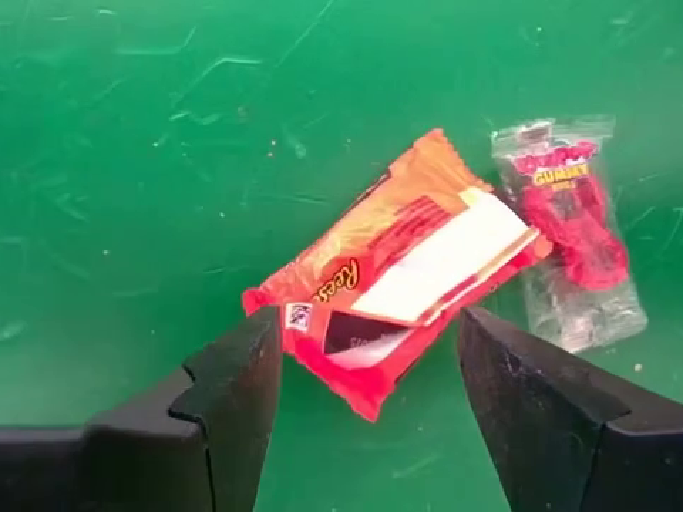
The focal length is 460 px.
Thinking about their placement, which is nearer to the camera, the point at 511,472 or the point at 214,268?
the point at 511,472

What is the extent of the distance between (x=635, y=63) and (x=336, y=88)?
103 millimetres

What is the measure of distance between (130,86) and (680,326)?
0.20m

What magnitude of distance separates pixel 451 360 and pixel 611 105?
0.10 metres

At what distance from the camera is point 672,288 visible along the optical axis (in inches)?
6.26

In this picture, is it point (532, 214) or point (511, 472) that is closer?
point (511, 472)

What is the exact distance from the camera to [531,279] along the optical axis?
151 millimetres

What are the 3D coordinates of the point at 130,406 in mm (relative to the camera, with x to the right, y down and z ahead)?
(-29, 20, 62)

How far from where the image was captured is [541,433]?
7.3cm

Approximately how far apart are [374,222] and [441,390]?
6.1 cm

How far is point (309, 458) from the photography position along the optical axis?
15.0 cm

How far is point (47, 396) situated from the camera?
144 millimetres

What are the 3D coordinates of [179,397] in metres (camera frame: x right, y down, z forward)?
(-0.023, 0.020, 0.064)

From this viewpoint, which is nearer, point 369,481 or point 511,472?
point 511,472

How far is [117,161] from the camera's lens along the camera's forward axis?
0.478ft

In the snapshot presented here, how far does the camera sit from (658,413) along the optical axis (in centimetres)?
6.1

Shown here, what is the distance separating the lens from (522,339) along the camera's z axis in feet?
0.28

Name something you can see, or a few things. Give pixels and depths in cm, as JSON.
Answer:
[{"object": "orange candy", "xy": [397, 270], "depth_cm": 13.4}]
